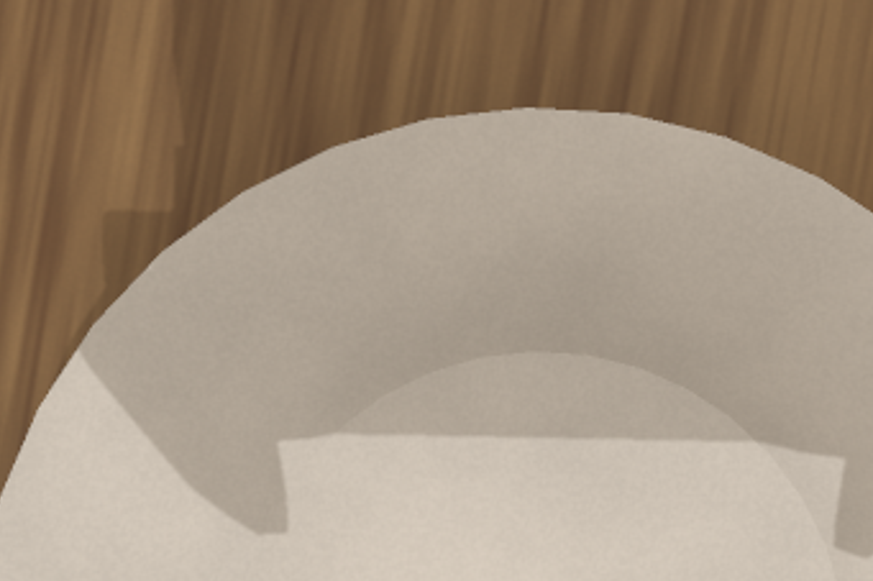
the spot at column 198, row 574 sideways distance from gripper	Left 5 cm
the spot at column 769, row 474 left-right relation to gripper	Right
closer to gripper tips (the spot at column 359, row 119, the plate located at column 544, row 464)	The plate located at column 544, row 464
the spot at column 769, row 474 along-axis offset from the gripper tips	3 cm
